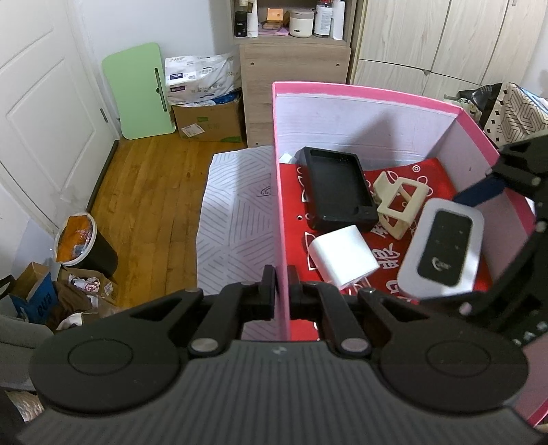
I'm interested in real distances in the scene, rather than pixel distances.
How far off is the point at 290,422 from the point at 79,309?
0.98 metres

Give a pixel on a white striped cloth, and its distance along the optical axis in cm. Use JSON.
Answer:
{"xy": [236, 219], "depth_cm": 23.0}

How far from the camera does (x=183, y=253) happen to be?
972 mm

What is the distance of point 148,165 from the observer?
1.25 meters

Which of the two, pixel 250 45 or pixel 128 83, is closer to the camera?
pixel 250 45

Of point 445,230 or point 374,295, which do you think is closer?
point 374,295

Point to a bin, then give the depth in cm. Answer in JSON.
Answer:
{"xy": [82, 246], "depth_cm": 71.3}

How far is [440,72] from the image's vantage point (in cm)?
86.6

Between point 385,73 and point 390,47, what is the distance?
0.428ft

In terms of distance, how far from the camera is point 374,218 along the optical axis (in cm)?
19.9

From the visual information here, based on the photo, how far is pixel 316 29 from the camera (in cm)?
83.9

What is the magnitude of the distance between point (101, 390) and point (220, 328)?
0.04 m

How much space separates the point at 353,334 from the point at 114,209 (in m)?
1.32

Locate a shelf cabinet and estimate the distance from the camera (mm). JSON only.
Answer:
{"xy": [295, 65], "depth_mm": 909}

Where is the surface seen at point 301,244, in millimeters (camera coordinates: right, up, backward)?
(18, -23, -193)

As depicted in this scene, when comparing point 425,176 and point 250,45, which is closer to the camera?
point 425,176

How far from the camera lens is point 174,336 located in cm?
6.5

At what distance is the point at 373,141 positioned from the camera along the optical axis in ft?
0.78

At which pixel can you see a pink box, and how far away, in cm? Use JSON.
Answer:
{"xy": [360, 91], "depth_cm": 19.9}

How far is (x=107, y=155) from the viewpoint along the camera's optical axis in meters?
1.25

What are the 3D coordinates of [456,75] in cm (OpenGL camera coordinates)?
(86.9, 66.6, -86.9)

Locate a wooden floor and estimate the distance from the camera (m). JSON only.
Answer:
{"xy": [151, 192], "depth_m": 1.150}

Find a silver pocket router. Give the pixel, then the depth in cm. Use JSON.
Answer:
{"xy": [442, 255], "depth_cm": 16.0}
